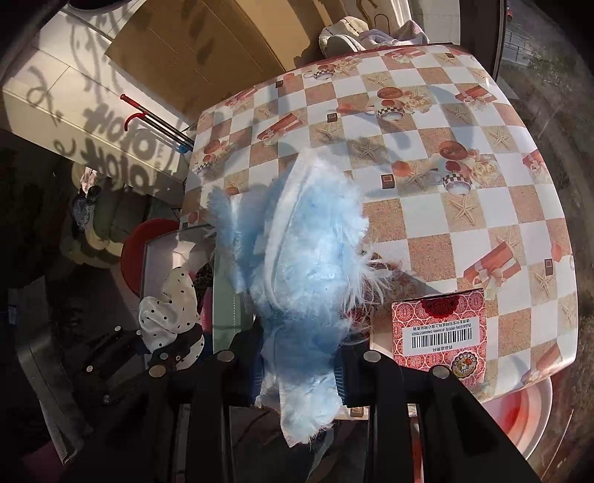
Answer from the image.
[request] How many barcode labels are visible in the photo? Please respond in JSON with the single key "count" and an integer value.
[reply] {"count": 1}
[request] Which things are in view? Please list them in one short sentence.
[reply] In view are a light blue fluffy item, a checkered tablecloth, a red patterned box, a white polka-dot cloth, brown cardboard and a black gripper.
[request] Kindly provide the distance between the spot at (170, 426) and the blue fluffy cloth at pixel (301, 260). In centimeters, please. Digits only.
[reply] 7.3
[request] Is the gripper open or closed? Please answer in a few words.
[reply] Partly open.
